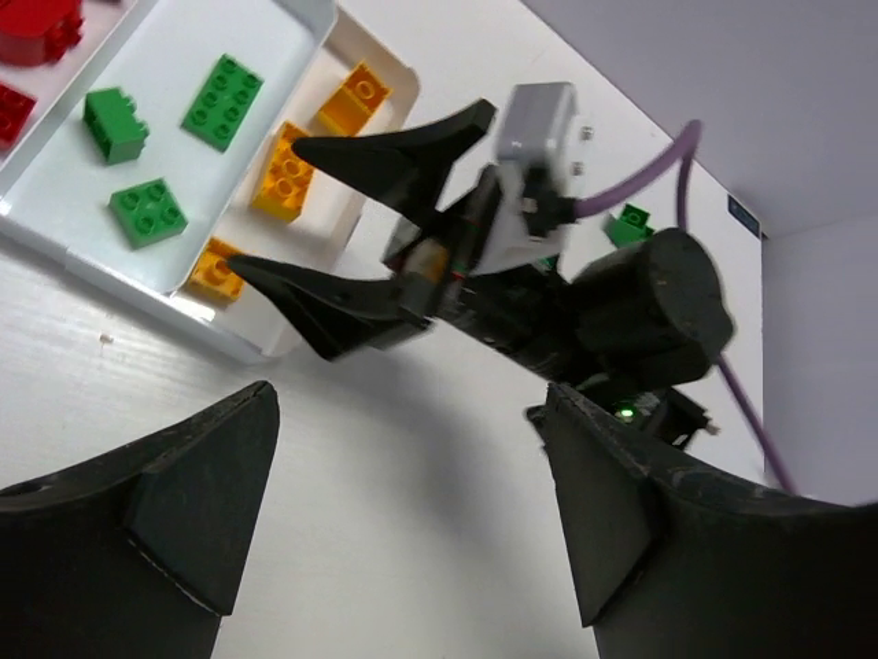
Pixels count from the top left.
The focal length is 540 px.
The white plastic compartment tray @ 162,47: still ahead of the fingertips after they advance 10 centimetres in the direction they face? (yes/no) yes
In the approach direction, what's the distance between the fingertips and the longer green lego @ 120,133? Give it in cm. Reply in plain English. The forward distance from the fingertips along the gripper's axis to the longer green lego @ 120,133 is 20.3 centimetres.
Looking down from my wrist, is the longer green lego @ 120,133 off to my left? (yes/no) yes
